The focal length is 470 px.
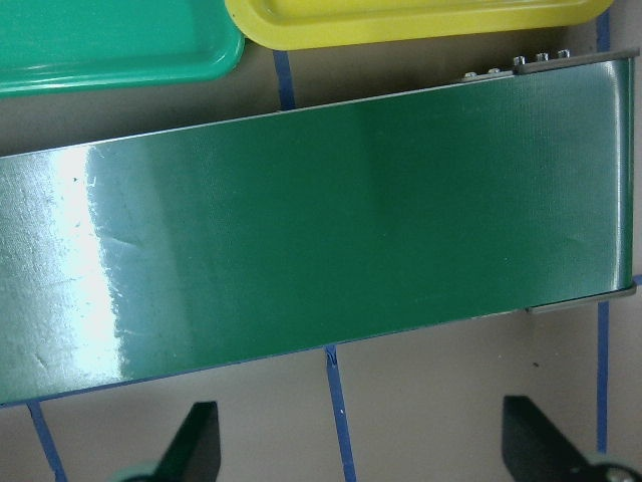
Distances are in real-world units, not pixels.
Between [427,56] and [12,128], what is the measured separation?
0.295 meters

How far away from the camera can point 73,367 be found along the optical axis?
0.973 ft

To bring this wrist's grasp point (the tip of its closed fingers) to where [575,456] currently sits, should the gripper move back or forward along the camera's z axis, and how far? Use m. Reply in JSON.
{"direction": "back", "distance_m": 0.049}

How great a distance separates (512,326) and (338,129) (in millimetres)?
237

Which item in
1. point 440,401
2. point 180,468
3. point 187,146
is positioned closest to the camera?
point 180,468

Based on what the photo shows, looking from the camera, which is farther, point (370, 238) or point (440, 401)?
point (440, 401)

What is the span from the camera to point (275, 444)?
40.2 centimetres

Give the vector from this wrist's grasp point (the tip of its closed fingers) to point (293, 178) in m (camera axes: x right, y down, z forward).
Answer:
(-0.030, -0.095, 0.119)

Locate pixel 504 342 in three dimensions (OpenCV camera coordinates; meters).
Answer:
(0.154, 0.087, 0.397)

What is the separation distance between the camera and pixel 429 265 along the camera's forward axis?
30.0 centimetres

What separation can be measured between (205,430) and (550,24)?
32.0cm

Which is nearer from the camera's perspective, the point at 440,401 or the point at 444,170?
the point at 444,170

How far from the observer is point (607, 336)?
40.4cm

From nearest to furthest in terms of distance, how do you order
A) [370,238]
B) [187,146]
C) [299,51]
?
[187,146], [370,238], [299,51]

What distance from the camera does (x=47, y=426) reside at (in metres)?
0.379

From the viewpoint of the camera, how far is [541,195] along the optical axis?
0.295 meters

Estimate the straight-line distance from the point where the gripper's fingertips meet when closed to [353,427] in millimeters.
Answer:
266

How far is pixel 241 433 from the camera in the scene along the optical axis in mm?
397

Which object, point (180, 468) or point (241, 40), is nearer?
point (180, 468)

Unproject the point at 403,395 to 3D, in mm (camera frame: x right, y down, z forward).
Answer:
(69, 132, 401)

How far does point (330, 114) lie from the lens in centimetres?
27.2

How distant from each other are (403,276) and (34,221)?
226 mm

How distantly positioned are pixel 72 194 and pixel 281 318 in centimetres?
14.5

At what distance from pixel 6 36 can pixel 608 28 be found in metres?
0.419

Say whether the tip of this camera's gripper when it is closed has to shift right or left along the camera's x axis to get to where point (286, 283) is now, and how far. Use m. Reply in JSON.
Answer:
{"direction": "left", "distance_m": 0.035}

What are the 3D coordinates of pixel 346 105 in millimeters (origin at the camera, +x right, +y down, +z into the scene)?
(14, -79, 271)

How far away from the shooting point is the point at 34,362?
0.294 metres
